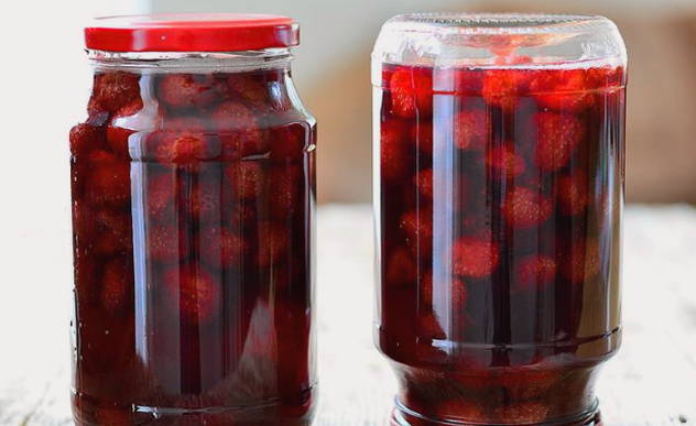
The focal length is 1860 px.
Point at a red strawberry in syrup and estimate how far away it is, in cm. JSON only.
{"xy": [394, 151], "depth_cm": 76.7}
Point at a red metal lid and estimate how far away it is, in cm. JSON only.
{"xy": [193, 33], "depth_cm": 71.3}
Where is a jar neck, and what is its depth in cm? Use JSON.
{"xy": [193, 59], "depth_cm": 72.4}
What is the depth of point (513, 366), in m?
0.754
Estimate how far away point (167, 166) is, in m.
0.723
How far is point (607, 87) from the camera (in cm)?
75.6
